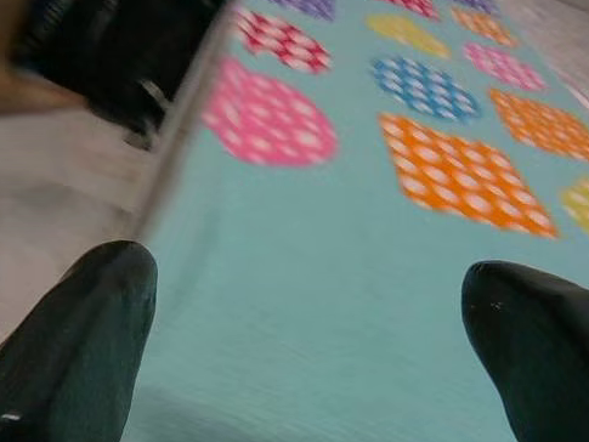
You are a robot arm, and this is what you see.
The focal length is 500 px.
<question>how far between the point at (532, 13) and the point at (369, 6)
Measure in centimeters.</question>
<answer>Between the point at (532, 13) and the point at (369, 6), the distance is 55.4 centimeters.</answer>
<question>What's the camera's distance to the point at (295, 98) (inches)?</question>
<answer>The point at (295, 98) sits 16.9 inches from the camera.</answer>
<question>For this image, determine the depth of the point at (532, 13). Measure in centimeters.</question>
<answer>In this image, the depth of the point at (532, 13) is roughly 108.2 centimeters.</answer>
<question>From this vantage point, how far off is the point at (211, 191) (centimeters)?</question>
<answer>The distance between the lens and the point at (211, 191) is 29.5 centimeters.</answer>
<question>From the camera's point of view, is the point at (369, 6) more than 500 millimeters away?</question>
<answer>yes</answer>
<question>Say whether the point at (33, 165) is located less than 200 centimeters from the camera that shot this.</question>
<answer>yes</answer>
